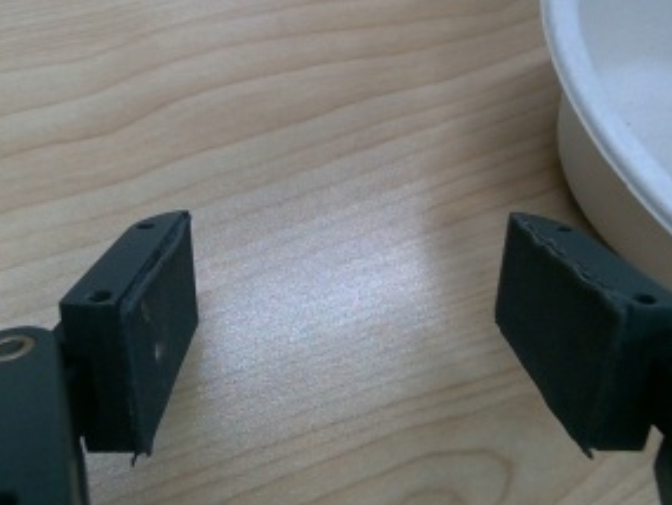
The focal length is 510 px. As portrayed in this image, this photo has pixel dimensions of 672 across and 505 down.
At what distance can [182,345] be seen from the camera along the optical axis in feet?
0.306

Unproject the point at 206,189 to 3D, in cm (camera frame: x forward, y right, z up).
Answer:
(13.1, -3.4, 1.6)

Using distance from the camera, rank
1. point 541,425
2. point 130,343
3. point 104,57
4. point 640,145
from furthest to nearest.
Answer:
point 104,57, point 541,425, point 640,145, point 130,343

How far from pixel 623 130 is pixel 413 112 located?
0.222 feet

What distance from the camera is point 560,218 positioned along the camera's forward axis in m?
0.144

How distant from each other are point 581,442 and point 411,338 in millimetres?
48

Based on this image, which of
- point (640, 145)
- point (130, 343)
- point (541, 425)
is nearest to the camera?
point (130, 343)

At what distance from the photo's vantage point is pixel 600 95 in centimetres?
9.8

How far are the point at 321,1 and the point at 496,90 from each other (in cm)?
6.3

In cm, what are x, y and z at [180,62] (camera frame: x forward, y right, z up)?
(14.8, -4.5, 5.5)

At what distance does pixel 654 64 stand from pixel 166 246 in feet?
0.553

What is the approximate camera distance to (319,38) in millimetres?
159

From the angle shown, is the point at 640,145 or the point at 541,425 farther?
the point at 541,425

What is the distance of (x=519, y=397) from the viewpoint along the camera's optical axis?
12.1 cm

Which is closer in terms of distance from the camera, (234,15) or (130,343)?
(130,343)

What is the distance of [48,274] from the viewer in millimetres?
116

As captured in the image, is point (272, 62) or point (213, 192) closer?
point (213, 192)

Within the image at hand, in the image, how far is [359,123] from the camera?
148 millimetres

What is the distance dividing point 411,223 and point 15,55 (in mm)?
120

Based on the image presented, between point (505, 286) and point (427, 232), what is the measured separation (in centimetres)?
3.6

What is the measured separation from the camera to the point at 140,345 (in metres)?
0.073

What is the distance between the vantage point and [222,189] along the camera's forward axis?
0.434ft

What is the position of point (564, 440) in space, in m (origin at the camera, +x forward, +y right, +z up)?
(0.118, 0.052, -0.043)
